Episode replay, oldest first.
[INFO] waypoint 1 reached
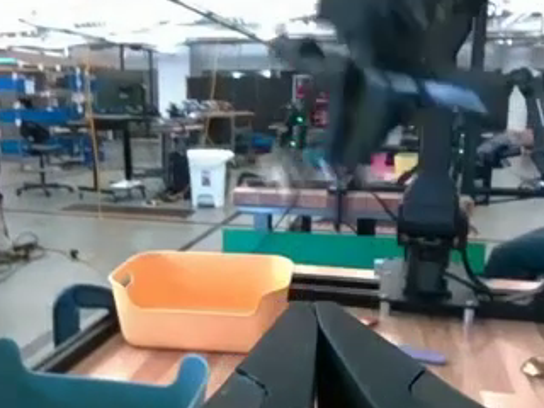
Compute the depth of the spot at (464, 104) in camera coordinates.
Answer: 38cm
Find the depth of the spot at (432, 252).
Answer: 73cm
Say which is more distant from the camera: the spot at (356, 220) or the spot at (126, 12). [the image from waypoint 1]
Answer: the spot at (126, 12)
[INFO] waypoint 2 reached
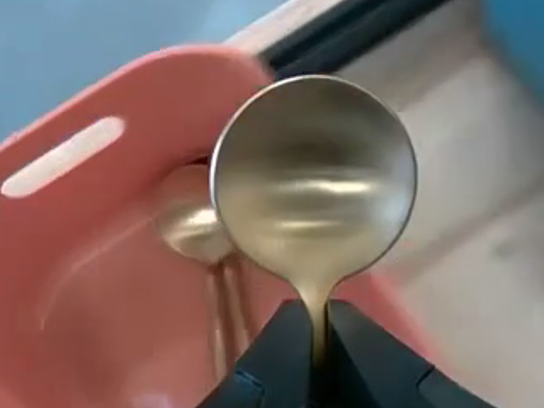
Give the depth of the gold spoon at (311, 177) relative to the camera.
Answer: 10cm
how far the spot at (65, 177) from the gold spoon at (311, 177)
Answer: 12cm
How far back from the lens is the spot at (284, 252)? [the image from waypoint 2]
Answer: 10cm
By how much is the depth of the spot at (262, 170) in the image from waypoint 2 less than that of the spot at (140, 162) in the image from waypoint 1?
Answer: 599cm
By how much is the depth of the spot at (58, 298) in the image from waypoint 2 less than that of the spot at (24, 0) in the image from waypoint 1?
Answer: 497cm
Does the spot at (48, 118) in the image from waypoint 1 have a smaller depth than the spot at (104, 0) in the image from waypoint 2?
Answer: no
